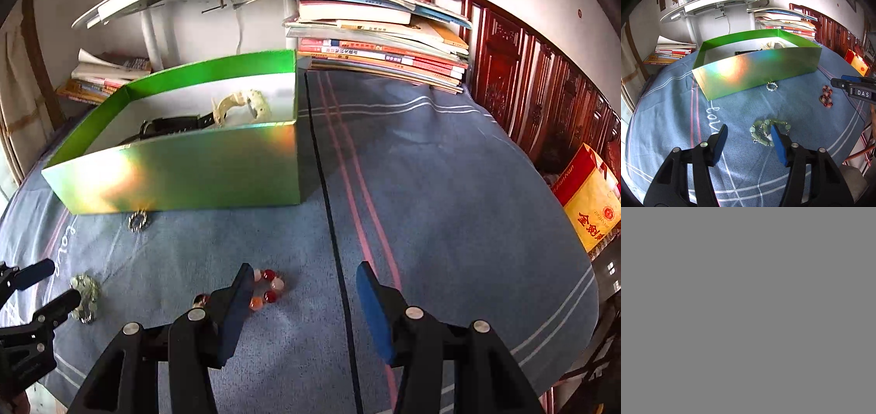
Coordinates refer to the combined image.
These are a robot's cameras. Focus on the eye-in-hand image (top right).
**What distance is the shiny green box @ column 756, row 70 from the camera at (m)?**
Estimated at 0.159 m.

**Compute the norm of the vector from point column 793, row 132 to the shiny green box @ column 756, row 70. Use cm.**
roughly 11.5 cm

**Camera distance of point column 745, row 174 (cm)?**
Around 9.8 cm.

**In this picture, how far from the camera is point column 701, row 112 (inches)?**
6.5 in from the camera.

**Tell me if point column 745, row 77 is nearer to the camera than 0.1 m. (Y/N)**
N

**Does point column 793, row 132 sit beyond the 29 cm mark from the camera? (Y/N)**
N

